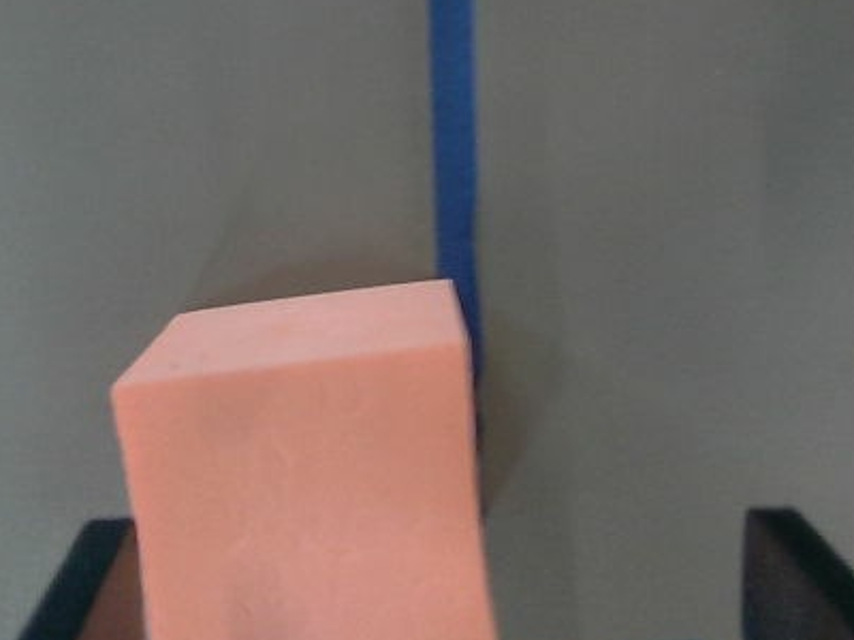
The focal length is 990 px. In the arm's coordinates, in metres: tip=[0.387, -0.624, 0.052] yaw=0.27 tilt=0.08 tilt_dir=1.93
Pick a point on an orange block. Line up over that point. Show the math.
Orange block: pixel (297, 432)
Where the gripper would land: (433, 528)
Gap right in the image ≈ -0.022 m
Gap up in the image ≈ 0.017 m
Image right, in the arm's axes = (cos(yaw), sin(yaw)) = (cos(0.27), sin(0.27)) = (0.964, 0.267)
Image up, in the arm's axes = (-sin(yaw), cos(yaw)) = (-0.267, 0.964)
Move = gap right · image right + gap up · image up = -0.022 · (0.964, 0.267) + 0.017 · (-0.267, 0.964) = (-0.026, 0.011) m
Target = tip + move = (0.387, -0.624) + (-0.026, 0.011) = (0.361, -0.613) m
Length of the move = √((-0.026)² + 0.011²) = 0.028 m
Lined up to begin with (within 0.02 m)? 0.028 ≥ 0.02, so no
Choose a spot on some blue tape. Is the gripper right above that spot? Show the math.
Blue tape: pixel (457, 7)
Where the gripper would land: (433, 528)
Gap right in the image ≈ 0.010 m
Gap up in the image ≈ 0.093 m
Image right, in the arm's axes = (cos(yaw), sin(yaw)) = (cos(0.27), sin(0.27)) = (0.964, 0.267)
Image up, in the arm's axes = (-sin(yaw), cos(yaw)) = (-0.267, 0.964)
Move = gap right · image right + gap up · image up = 0.010 · (0.964, 0.267) + 0.093 · (-0.267, 0.964) = (-0.015, 0.092) m
Target = tip + move = (0.387, -0.624) + (-0.015, 0.092) = (0.372, -0.532) m
Length of the move = √((-0.015)² + 0.092²) = 0.093 m
Lined up (within 0.02 m)? 0.093 ≥ 0.02, so no
